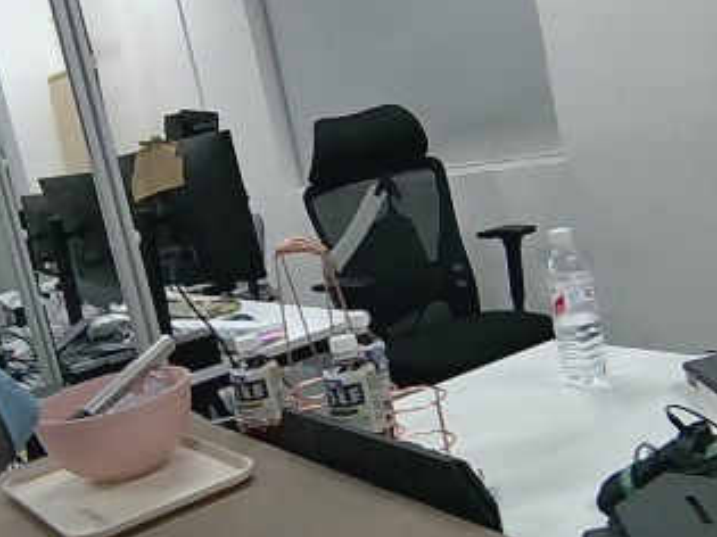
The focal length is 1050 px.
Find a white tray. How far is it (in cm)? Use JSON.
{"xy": [87, 510], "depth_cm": 115.2}
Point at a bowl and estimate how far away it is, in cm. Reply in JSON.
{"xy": [112, 447], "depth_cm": 118.1}
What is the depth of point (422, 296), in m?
3.408
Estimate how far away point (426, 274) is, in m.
3.422
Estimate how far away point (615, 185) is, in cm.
316.1
